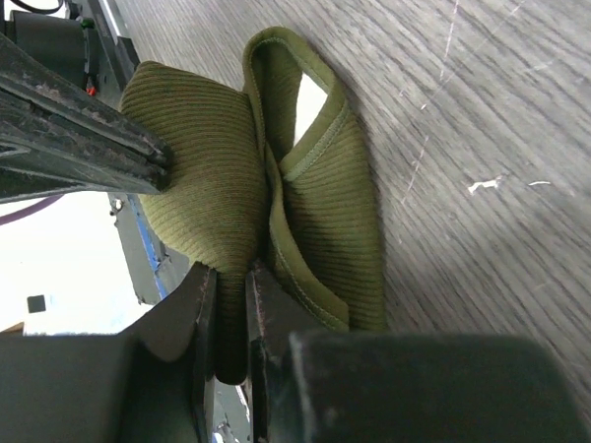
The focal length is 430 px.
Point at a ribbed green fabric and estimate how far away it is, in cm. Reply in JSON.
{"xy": [230, 217], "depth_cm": 12.6}
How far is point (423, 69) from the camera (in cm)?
11.1
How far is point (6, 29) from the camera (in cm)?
30.3
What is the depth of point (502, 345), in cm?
3.4
